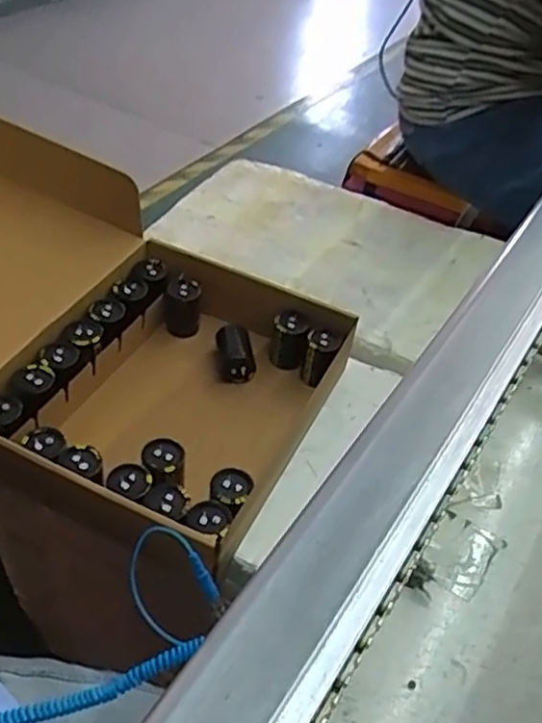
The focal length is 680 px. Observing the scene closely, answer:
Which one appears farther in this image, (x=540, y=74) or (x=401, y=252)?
(x=540, y=74)

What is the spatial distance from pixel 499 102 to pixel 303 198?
341 mm

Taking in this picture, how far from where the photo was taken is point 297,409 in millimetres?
684

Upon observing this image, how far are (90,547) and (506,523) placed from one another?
0.415 m

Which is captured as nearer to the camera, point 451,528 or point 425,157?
point 451,528

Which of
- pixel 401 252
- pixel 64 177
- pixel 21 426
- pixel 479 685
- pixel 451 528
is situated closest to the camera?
pixel 479 685

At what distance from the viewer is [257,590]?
0.873 ft

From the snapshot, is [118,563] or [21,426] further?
[118,563]

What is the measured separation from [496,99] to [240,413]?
0.695 metres

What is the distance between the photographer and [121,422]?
62.4 centimetres

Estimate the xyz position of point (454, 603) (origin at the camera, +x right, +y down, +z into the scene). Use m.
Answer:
(0.108, 0.143, 0.397)

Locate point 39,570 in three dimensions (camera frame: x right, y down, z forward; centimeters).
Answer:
(-27.0, 24.4, 77.7)

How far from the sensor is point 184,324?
727mm

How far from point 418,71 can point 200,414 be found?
76.1 centimetres

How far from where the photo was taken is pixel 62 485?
515 mm

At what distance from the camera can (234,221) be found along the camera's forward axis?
92.4 cm

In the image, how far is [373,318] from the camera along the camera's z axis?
79.5 centimetres

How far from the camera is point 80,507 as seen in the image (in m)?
0.531

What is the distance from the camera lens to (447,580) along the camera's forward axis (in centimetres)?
40.7

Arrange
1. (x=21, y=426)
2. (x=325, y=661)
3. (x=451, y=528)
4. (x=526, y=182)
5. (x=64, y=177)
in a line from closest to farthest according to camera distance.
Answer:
(x=325, y=661) → (x=451, y=528) → (x=21, y=426) → (x=64, y=177) → (x=526, y=182)

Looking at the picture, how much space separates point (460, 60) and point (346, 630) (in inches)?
39.86

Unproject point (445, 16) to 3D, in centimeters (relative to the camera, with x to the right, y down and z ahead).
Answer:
(26.1, -51.7, 107.5)

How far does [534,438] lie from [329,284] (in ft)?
1.241
